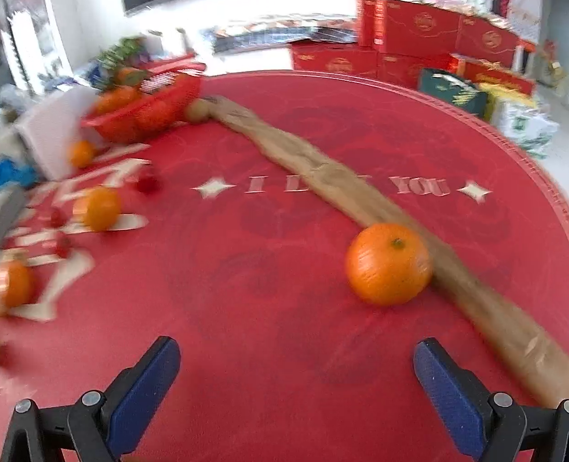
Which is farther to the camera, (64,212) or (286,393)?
(64,212)

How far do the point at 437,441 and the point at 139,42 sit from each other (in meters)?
2.111

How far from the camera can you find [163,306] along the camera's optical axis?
0.439 ft

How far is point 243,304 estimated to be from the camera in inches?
5.15

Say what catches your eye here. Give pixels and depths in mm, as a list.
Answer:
- wooden strip (466, 284): 115 mm
- red basket (142, 117): 246 mm

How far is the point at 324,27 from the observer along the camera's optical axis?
117.2cm

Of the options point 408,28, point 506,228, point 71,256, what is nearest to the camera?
point 506,228

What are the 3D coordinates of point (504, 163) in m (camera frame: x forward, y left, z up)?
(0.196, -0.200, 0.068)

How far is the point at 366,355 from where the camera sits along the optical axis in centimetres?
10.7

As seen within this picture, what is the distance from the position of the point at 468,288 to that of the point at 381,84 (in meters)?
0.314

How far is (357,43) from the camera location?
1.199 metres

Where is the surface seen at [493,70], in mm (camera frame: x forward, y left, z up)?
(899, -969, 800)

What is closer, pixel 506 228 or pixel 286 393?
pixel 286 393

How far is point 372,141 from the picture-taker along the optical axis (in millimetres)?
220

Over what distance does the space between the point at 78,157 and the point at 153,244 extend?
197mm

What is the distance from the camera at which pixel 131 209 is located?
0.193 metres

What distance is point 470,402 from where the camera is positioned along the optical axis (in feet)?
0.183

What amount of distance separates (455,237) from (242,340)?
5.18 inches
